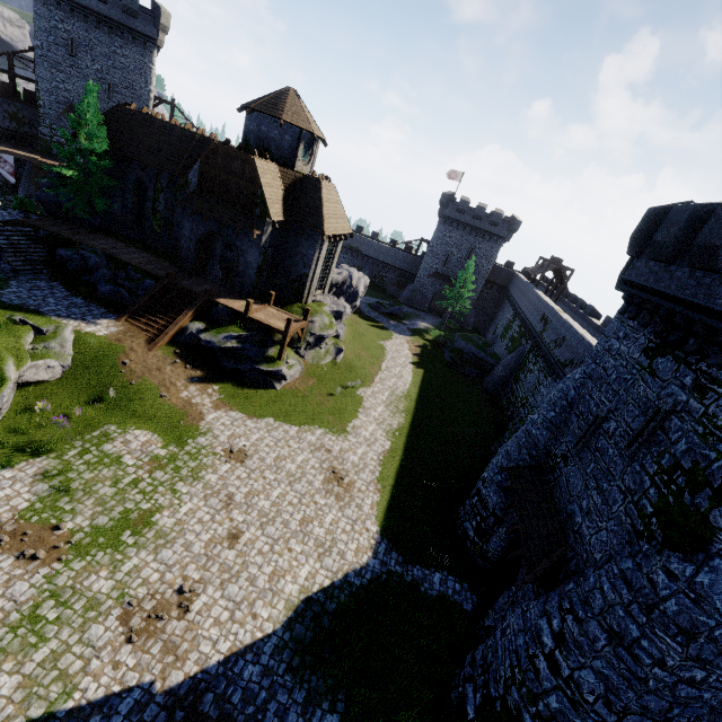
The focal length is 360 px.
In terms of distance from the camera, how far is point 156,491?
1519cm

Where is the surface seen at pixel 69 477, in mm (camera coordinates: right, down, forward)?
(-11675, 4675, 14453)

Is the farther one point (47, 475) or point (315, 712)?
point (47, 475)

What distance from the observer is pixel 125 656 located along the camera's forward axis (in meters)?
10.4

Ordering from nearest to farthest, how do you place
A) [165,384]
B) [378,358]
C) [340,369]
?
[165,384]
[340,369]
[378,358]

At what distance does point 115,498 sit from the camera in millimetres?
14359

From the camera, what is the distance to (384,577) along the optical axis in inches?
611

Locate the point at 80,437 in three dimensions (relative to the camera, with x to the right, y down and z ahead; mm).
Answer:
(-12643, 3434, 16281)

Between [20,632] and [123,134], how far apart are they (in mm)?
32189

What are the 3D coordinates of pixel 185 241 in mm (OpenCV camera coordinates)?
(-12688, -8608, 26109)

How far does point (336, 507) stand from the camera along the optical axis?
17594 millimetres

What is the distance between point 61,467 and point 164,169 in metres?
22.8

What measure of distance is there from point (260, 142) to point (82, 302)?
52.1 ft

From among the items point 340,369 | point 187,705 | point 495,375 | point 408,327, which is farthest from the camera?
point 408,327

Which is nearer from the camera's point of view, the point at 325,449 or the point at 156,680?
the point at 156,680

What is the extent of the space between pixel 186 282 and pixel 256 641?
71.0 feet

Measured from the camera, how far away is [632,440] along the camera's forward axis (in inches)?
430

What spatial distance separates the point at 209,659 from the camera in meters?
11.0

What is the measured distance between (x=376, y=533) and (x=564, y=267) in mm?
39005

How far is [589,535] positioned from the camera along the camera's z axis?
1112 cm

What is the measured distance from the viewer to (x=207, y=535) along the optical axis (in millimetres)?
14258

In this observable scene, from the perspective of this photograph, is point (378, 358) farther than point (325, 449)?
Yes

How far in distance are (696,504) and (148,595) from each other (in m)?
15.7
